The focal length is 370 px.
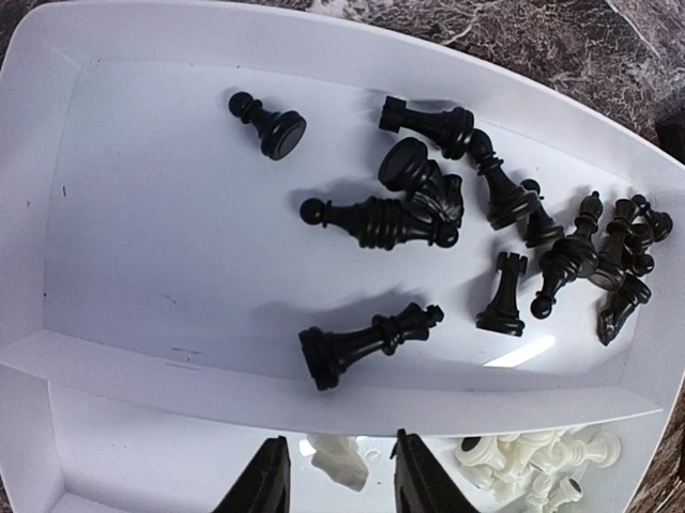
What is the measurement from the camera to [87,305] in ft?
0.347

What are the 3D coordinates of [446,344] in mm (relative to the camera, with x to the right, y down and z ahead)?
(40, 30, 123)

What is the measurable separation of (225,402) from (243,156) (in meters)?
0.073

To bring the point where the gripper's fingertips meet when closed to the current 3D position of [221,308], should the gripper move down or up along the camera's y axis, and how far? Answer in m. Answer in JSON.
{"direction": "up", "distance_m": 0.038}

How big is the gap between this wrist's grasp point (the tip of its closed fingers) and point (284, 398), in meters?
0.024

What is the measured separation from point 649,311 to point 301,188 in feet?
0.561

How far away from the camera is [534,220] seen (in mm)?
116

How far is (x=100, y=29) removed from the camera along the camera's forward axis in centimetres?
7.7

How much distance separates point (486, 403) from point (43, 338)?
15.9cm

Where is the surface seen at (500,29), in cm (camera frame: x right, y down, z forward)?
(6.7, -9.2, 11.7)

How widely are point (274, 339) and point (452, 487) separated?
0.232 feet

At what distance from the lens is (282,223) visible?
0.112m

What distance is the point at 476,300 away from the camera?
0.402ft

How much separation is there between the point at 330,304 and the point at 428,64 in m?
0.077

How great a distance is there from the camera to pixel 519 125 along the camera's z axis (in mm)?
111

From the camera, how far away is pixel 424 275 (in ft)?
0.390

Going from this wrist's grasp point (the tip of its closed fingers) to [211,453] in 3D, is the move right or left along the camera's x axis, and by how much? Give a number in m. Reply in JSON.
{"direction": "left", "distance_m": 0.047}

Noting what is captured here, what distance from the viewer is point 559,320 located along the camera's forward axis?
129 millimetres

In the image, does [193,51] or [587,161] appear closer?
[193,51]

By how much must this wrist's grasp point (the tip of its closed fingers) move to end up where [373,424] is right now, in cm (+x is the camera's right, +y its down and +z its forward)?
(0.9, -0.7, 0.4)

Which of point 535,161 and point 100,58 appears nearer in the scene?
point 100,58

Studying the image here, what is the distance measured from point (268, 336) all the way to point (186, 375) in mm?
29

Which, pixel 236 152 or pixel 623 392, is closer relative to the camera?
pixel 236 152

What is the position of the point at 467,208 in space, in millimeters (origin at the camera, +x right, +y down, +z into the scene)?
(45, -17, 119)

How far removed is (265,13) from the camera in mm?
72
